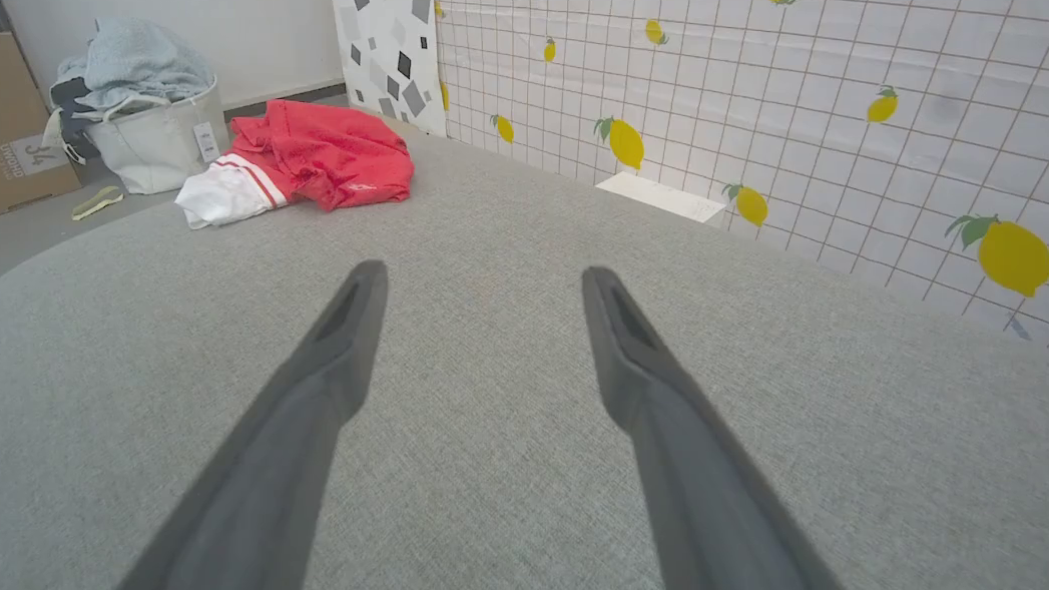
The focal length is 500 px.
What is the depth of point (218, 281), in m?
0.359
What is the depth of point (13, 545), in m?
0.217
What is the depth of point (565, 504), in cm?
20.3
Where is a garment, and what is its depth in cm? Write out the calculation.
Location: (321, 154)
Opposite edges: (207, 168), (404, 142)
Apparent size = √((404 - 207)² + (168 - 142)²) = 199 px
True size ≈ 20.2 cm
Distance from the camera = focal length × true size / apparent size = 500 × 20.2 / 199 = 50.8 cm
